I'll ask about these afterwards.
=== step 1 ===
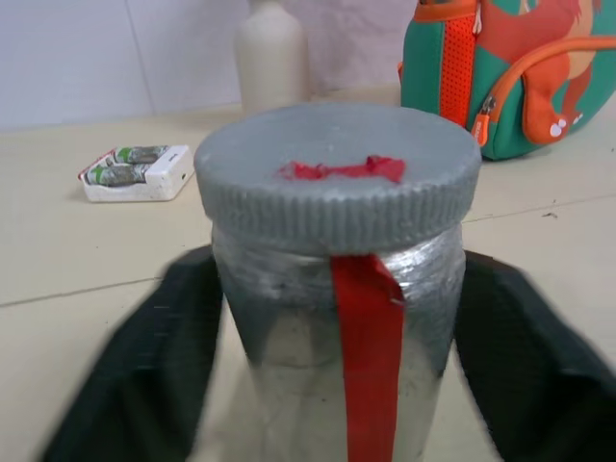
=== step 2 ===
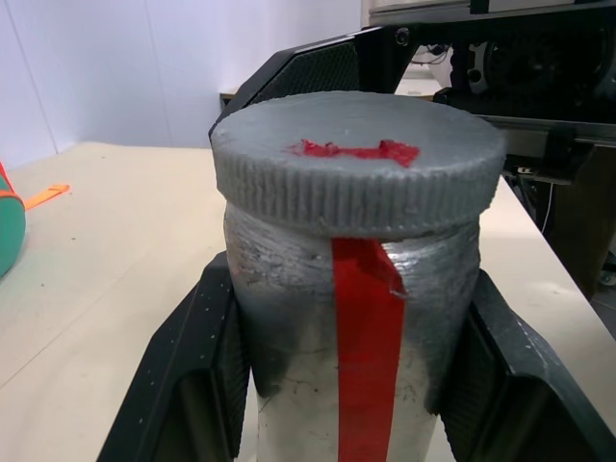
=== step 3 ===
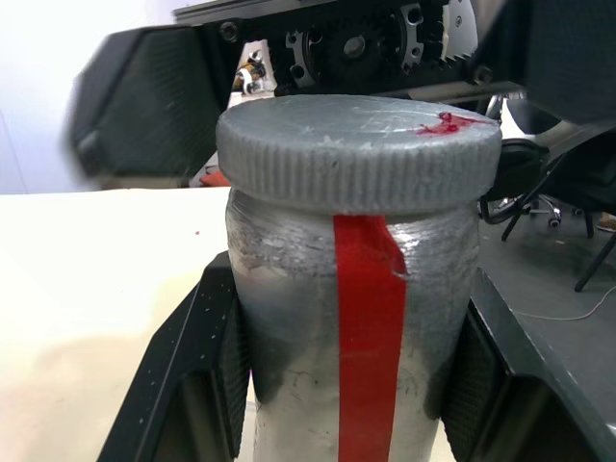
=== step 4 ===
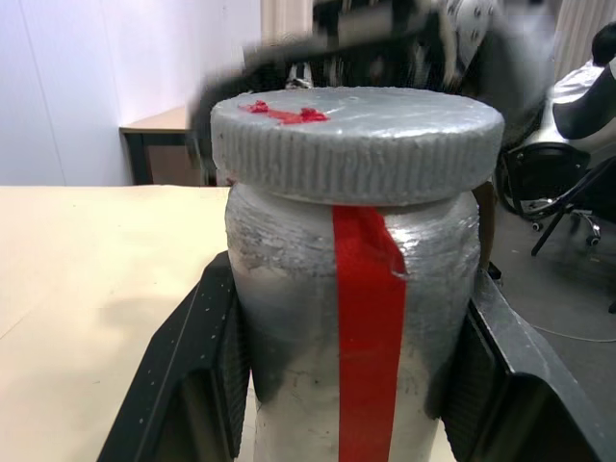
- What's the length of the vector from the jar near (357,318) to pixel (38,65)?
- 1011 millimeters.
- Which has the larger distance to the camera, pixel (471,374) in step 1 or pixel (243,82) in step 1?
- Pixel (243,82) in step 1.
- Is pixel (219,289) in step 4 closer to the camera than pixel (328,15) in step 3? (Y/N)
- Y.
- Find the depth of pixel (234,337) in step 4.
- 67 millimeters.
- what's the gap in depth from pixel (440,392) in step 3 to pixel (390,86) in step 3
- 39 millimeters.
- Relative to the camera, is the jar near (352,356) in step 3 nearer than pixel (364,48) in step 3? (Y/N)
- Y.
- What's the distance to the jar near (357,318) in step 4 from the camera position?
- 58 millimeters.
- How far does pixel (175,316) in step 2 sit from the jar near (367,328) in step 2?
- 34 millimeters.
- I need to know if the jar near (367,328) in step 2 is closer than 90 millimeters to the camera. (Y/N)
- Y.
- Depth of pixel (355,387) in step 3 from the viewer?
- 64 millimeters.
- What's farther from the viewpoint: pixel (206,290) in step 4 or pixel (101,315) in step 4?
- Pixel (101,315) in step 4.
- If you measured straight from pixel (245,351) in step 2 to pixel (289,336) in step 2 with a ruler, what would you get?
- 17 millimeters.
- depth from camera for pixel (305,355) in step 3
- 63 millimeters.
